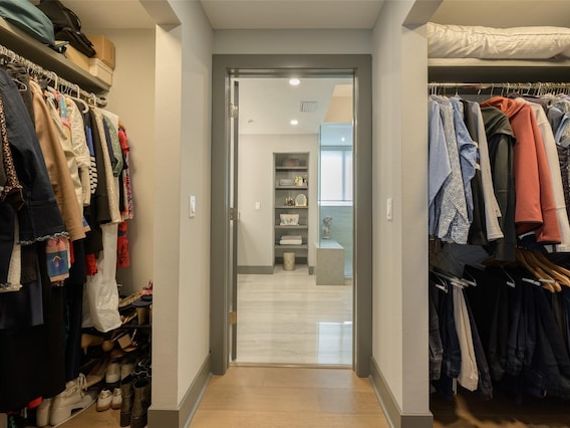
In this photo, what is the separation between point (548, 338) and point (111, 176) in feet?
8.29

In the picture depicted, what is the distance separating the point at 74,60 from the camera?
1.68 metres

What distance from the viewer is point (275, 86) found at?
298cm

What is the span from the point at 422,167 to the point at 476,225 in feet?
1.21

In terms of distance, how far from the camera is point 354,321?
193 cm

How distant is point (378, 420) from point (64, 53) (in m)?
2.71

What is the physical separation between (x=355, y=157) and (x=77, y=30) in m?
1.90

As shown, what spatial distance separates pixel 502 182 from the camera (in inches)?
50.9

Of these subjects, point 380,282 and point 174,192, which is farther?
point 380,282

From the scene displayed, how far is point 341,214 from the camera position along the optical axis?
15.0 feet

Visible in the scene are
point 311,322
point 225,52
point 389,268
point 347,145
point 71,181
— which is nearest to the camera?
point 71,181

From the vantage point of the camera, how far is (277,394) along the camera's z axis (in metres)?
1.74

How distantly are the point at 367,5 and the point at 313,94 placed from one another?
1.54 metres

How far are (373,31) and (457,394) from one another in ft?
7.91

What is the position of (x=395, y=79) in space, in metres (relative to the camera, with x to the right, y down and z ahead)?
(0.59, -0.71, 1.44)

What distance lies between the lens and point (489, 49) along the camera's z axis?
1.51 metres

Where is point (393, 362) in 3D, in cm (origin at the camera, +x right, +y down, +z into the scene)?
(59, 80, 148)

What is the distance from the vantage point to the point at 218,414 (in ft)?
5.13

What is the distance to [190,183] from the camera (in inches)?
61.4

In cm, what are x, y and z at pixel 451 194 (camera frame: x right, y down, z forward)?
(78, -9, 127)

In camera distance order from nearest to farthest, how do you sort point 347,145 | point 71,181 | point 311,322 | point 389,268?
point 71,181 → point 389,268 → point 311,322 → point 347,145

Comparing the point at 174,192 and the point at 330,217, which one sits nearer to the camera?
the point at 174,192

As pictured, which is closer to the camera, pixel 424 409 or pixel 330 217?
pixel 424 409
